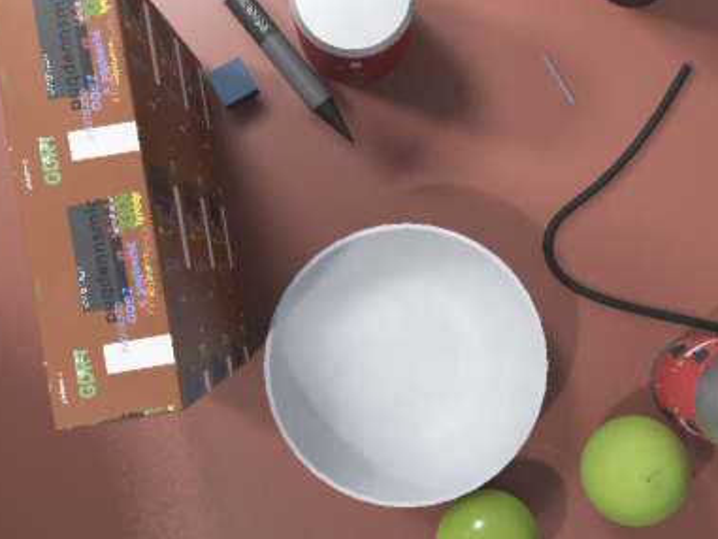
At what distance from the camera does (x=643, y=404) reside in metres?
0.78

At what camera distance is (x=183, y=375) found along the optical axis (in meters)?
0.51

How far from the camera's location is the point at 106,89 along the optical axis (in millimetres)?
499

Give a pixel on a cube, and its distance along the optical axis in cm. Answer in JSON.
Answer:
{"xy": [234, 83], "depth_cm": 75.4}

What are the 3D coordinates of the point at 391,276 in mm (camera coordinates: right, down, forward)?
(21, 4, 767)

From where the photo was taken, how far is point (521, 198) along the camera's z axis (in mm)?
777

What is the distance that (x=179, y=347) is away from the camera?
51.4 centimetres

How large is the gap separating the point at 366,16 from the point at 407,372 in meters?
0.24

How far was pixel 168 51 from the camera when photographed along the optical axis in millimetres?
632

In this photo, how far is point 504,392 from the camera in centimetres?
75.7

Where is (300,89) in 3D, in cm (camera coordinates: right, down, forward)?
(-3.8, -11.7, 76.2)

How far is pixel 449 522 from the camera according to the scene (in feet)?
2.41

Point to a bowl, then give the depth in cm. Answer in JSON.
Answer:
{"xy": [406, 364], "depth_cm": 77.3}
